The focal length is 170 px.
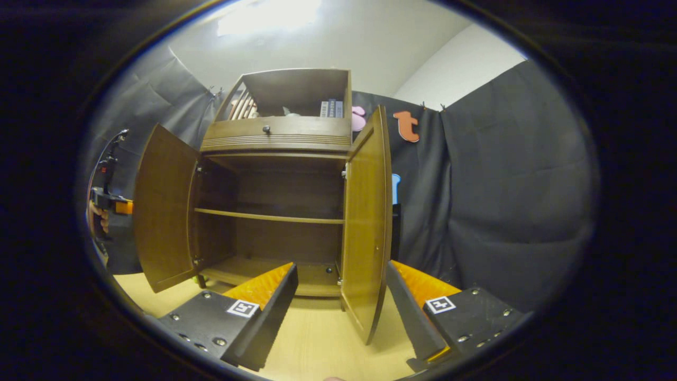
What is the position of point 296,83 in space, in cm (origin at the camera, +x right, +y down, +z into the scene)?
(-22.3, -65.1, 68.0)

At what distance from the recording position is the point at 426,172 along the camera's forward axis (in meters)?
0.919

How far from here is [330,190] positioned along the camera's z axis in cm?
76.3

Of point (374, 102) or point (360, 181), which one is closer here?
point (360, 181)

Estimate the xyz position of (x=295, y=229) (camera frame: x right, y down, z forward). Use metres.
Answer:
(-0.199, 0.180, 0.734)

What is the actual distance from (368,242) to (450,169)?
971 mm

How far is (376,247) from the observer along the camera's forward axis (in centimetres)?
22.3

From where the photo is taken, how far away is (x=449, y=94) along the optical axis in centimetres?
97.4

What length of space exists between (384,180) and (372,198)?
0.175 ft

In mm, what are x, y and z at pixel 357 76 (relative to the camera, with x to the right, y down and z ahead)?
(230, -1798, 1765)

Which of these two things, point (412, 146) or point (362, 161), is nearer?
point (362, 161)

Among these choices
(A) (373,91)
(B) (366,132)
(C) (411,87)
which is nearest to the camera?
(B) (366,132)

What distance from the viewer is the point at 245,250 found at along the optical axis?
674mm

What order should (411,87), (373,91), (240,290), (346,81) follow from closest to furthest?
(240,290) → (346,81) → (411,87) → (373,91)

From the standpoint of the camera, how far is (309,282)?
52.5cm

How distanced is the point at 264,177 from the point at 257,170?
0.059 metres

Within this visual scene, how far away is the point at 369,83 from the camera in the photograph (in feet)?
6.195

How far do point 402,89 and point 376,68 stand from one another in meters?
0.485

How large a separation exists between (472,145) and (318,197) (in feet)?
3.134

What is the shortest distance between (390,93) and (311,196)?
2.326 m

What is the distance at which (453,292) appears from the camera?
7.7 cm

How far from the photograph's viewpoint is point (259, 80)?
60.7 cm

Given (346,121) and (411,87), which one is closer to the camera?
(346,121)
